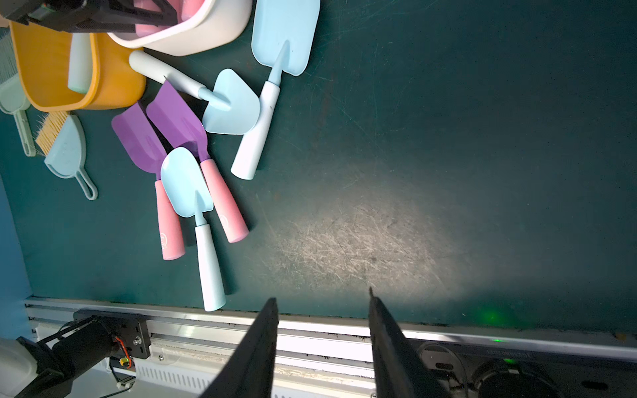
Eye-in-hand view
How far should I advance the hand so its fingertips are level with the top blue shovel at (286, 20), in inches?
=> approximately 8.3 in
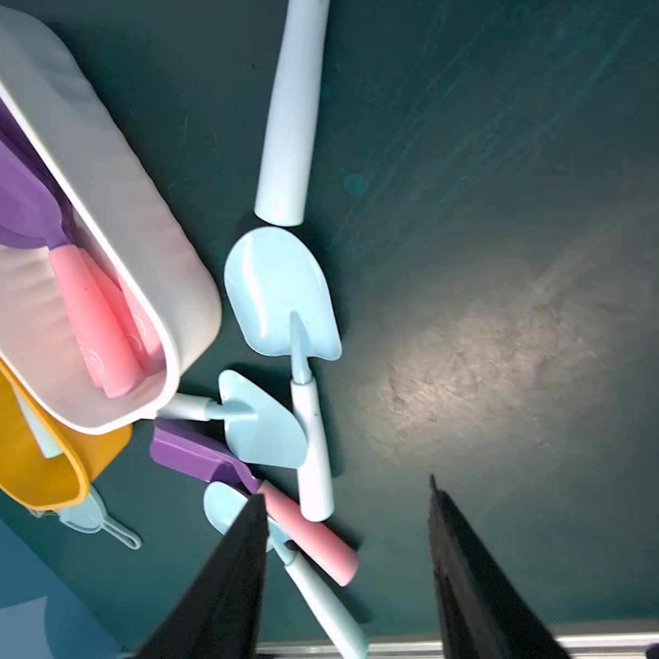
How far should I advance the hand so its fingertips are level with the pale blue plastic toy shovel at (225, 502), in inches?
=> approximately 6.5 in
